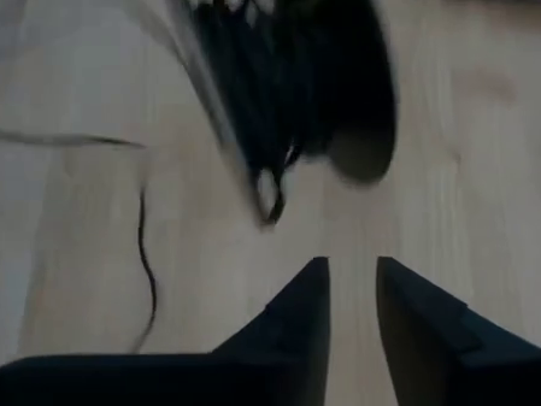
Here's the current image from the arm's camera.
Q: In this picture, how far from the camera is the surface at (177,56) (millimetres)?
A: 281 millimetres.
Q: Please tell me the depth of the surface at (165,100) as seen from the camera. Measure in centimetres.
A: 27.2 centimetres.
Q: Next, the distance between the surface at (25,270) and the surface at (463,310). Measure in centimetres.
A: 25.5 centimetres.
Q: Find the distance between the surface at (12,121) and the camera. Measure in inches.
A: 11.1 inches.
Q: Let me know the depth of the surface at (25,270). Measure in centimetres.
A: 24.9 centimetres.
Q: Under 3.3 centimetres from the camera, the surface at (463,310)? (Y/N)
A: N.
